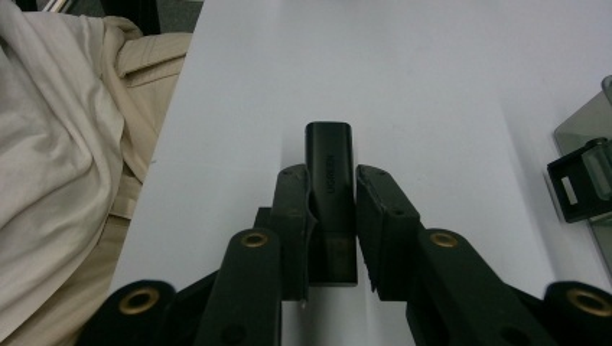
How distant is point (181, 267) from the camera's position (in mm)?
119

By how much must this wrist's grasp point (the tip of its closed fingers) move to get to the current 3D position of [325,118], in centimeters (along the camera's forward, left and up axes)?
(4.2, -0.1, 3.5)

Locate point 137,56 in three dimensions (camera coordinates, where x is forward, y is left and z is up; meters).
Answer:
(0.256, 0.137, 0.096)

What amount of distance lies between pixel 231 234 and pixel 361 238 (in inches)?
2.35

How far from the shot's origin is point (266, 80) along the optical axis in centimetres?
16.6

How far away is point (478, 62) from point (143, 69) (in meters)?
0.24

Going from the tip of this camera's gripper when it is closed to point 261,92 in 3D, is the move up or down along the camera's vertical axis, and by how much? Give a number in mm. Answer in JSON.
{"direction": "up", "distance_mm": 50}

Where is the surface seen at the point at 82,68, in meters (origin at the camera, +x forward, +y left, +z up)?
(0.226, 0.161, 0.077)

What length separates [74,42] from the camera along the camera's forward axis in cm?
23.3

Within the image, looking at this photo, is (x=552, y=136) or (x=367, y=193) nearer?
(x=367, y=193)

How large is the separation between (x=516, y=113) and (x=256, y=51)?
0.468 ft

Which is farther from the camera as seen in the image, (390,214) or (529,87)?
(529,87)

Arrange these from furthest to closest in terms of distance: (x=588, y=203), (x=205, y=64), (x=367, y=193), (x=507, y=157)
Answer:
(x=205, y=64) > (x=507, y=157) > (x=588, y=203) > (x=367, y=193)

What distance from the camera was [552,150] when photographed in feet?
0.50

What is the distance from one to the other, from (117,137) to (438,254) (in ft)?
0.76

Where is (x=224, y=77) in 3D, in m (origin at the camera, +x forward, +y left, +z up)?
(0.165, 0.042, 0.051)

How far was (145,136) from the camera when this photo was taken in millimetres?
234

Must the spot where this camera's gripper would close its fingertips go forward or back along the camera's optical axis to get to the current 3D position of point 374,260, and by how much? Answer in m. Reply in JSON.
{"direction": "back", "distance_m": 0.034}

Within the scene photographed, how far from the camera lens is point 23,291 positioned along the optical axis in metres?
0.17

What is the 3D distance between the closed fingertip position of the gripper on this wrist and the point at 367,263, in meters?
0.03

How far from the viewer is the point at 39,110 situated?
205 millimetres

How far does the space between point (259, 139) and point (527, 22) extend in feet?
0.62

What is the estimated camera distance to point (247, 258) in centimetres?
6.3

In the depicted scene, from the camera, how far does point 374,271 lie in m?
0.08

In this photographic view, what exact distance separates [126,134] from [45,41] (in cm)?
8.7

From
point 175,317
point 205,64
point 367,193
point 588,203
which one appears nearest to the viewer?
point 175,317

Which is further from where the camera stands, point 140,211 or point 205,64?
point 205,64
